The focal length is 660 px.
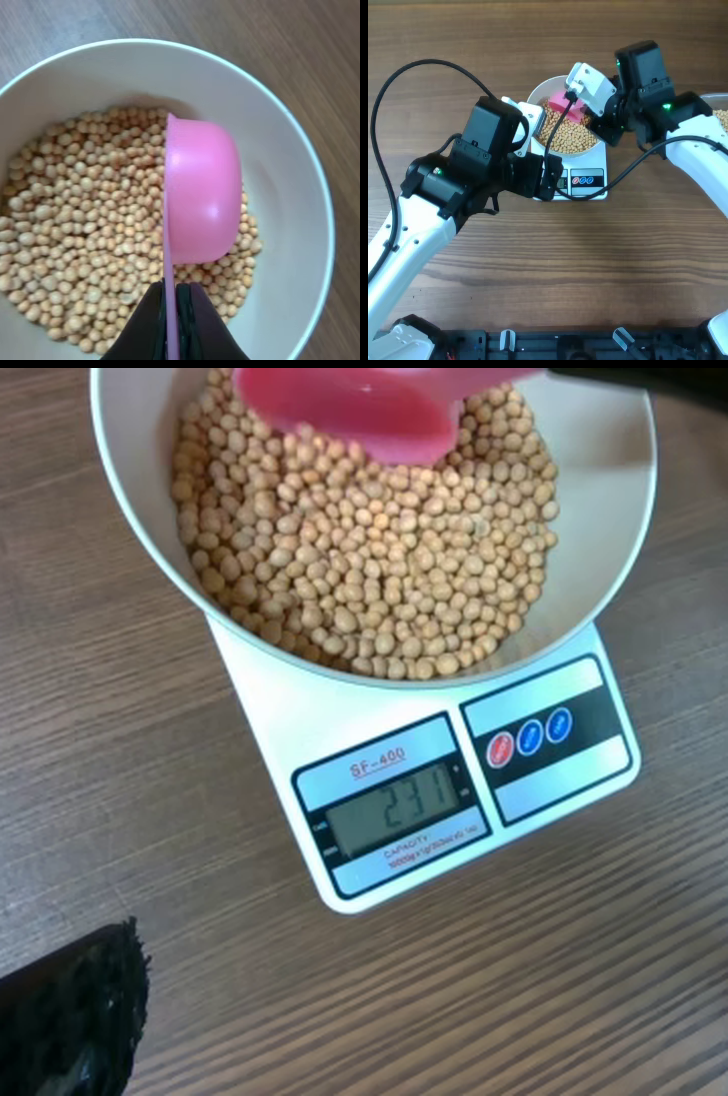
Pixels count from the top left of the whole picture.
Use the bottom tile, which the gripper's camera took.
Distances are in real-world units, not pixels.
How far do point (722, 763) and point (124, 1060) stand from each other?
0.294 metres

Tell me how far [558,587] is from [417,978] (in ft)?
0.554

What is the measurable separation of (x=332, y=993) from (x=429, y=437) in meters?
0.214

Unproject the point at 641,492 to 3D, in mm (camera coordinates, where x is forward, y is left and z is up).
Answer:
(201, -90, 78)

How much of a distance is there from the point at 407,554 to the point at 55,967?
19.0 centimetres

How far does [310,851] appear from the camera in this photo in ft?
0.853

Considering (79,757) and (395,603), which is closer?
(395,603)

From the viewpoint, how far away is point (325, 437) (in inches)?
9.24

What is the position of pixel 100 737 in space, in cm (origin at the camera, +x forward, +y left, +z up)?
(27.3, 10.1, -0.2)

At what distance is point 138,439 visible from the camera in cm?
20.3

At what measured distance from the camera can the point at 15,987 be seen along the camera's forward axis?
7.8 centimetres

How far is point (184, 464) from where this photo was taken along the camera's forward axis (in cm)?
22.7

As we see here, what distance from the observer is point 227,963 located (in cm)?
26.8

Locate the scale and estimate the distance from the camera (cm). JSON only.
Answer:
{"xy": [425, 801], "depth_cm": 26.6}

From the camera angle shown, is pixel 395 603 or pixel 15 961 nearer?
pixel 395 603

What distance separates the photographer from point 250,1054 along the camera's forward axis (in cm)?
26.5

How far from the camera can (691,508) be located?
314 mm

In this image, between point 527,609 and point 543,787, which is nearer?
point 527,609
